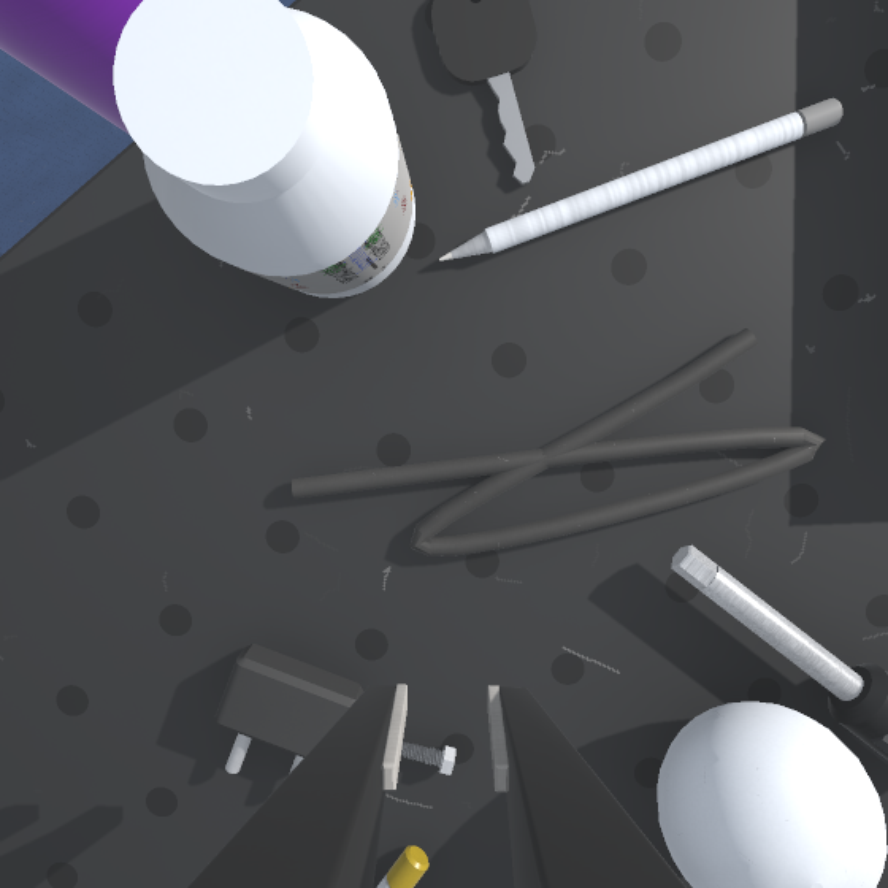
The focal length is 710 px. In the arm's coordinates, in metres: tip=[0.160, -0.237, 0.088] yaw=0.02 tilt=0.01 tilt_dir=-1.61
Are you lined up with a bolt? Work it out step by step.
Bolt: at (432, 755)
Spot straight below the gripper: (450, 590)
Offset right in the image: about -0.005 m
Offset up in the image: about -0.051 m
Image right, in the arm's axes = (cos(yaw), sin(yaw)) = (cos(0.02), sin(0.02)) = (1.000, 0.020)
Image up, in the arm's axes = (-sin(yaw), cos(yaw)) = (-0.020, 1.000)
Move = offset right * image right + offset up * image up = -0.005 * (1.000, 0.020) + (-0.051) * (-0.020, 1.000) = (-0.004, -0.051) m
Goal = tip + move = (0.160, -0.237) + (-0.004, -0.051) = (0.156, -0.288) m
Distance to move = sqrt((-0.004)^2 + (-0.051)^2) = 0.051 m
Lined up (within 0.02 m)? 0.051 >= 0.02, so no
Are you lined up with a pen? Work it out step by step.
Pen: at (652, 179)
Spot straight below the gripper: (450, 590)
Offset right in the image: about 0.054 m
Offset up in the image: about 0.120 m
Image right, in the arm's axes = (cos(yaw), sin(yaw)) = (cos(0.02), sin(0.02)) = (1.000, 0.020)
Image up, in the arm's axes = (-sin(yaw), cos(yaw)) = (-0.020, 1.000)
Move = offset right * image right + offset up * image up = 0.054 * (1.000, 0.020) + 0.120 * (-0.020, 1.000) = (0.052, 0.121) m
Goal = tip + move = (0.160, -0.237) + (0.052, 0.121) = (0.212, -0.116) m
Distance to move = sqrt(0.052^2 + 0.121^2) = 0.132 m
Lined up (within 0.02 m)? 0.132 >= 0.02, so no
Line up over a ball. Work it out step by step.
Ball: at (768, 803)
Spot straight below the gripper: (450, 590)
Offset right in the image: about 0.077 m
Offset up in the image: about -0.036 m
Image right, in the arm's axes = (cos(yaw), sin(yaw)) = (cos(0.02), sin(0.02)) = (1.000, 0.020)
Image up, in the arm's axes = (-sin(yaw), cos(yaw)) = (-0.020, 1.000)
Move = offset right * image right + offset up * image up = 0.077 * (1.000, 0.020) + (-0.036) * (-0.020, 1.000) = (0.078, -0.034) m
Goal = tip + move = (0.160, -0.237) + (0.078, -0.034) = (0.238, -0.271) m
Distance to move = sqrt(0.078^2 + (-0.034)^2) = 0.085 m
Already lined up (within 0.02 m)? 0.085 >= 0.02, so no
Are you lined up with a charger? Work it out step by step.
Charger: at (281, 703)
Spot straight below the gripper: (450, 590)
Offset right in the image: about -0.049 m
Offset up in the image: about -0.030 m
Image right, in the arm's axes = (cos(yaw), sin(yaw)) = (cos(0.02), sin(0.02)) = (1.000, 0.020)
Image up, in the arm's axes = (-sin(yaw), cos(yaw)) = (-0.020, 1.000)
Move = offset right * image right + offset up * image up = -0.049 * (1.000, 0.020) + (-0.030) * (-0.020, 1.000) = (-0.048, -0.031) m
Goal = tip + move = (0.160, -0.237) + (-0.048, -0.031) = (0.112, -0.268) m
Distance to move = sqrt((-0.048)^2 + (-0.031)^2) = 0.057 m
Lined up (within 0.02 m)? 0.057 >= 0.02, so no
